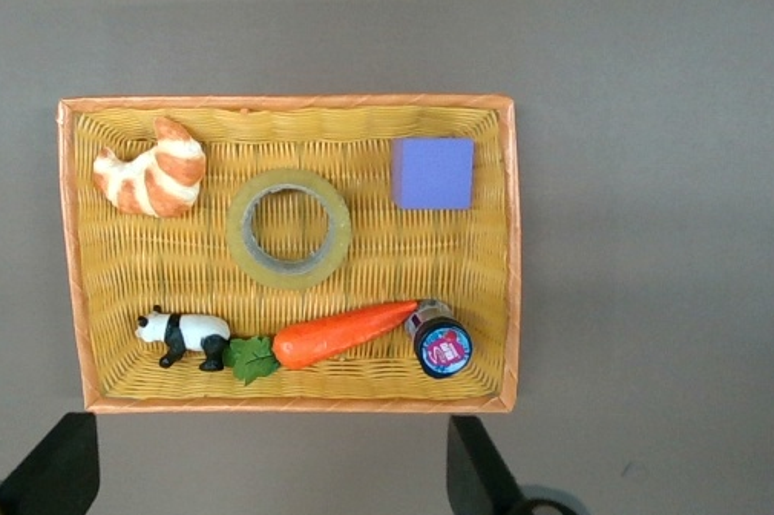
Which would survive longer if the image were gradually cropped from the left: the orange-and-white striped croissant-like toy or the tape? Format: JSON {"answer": "the tape"}
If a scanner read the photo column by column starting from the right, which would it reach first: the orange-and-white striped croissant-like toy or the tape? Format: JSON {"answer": "the tape"}
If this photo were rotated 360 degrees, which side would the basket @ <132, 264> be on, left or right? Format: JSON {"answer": "left"}
